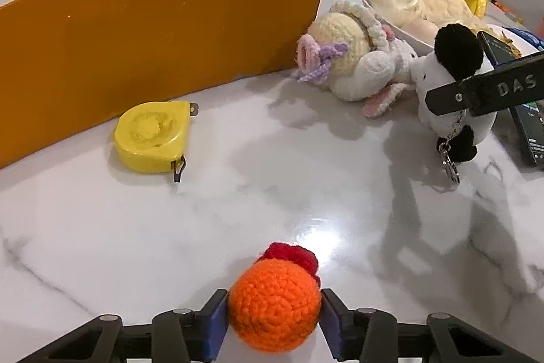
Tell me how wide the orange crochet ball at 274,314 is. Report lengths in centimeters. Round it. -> 4 cm.
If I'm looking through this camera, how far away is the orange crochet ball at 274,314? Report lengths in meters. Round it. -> 0.13 m.
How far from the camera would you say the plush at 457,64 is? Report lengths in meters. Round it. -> 0.19 m.
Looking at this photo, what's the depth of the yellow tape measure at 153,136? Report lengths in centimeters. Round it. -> 20 cm.
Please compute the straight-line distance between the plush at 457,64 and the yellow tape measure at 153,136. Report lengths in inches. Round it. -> 8 in.
